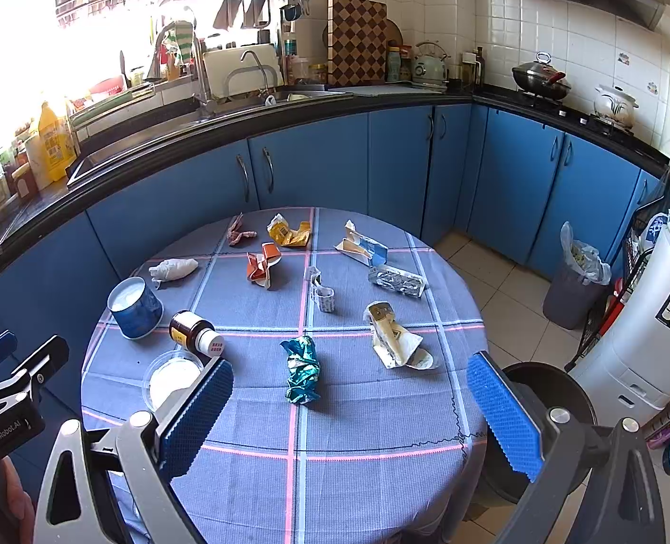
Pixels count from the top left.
<question>Measure the point at x=340, y=488 to the point at x=562, y=208, straight line. Use centimeters.</question>
<answer>about 135.1 cm</answer>
<question>Measure the point at x=476, y=217 to the point at x=494, y=132, straight line. Use centimeters.</question>
<answer>about 46.8 cm</answer>
<question>Measure the point at x=417, y=381 to the point at x=353, y=99, straight line. Use centimeters.</question>
<answer>about 71.9 cm</answer>
<question>How much farther than the point at x=417, y=381 is the point at x=494, y=132 from the camera? Use centimeters.</question>
<answer>about 79.5 cm</answer>
<question>How far is the point at x=219, y=394 from me, looking through this camera? Use centimeters.</question>
<answer>about 9.6 cm</answer>
<question>How far does the camera sit from the point at x=562, y=208? Use centimeters.</question>
<answer>about 98.2 cm</answer>
<question>Is the point at x=340, y=488 or is the point at x=476, y=217 the farther one from the camera?</question>
<answer>the point at x=476, y=217</answer>
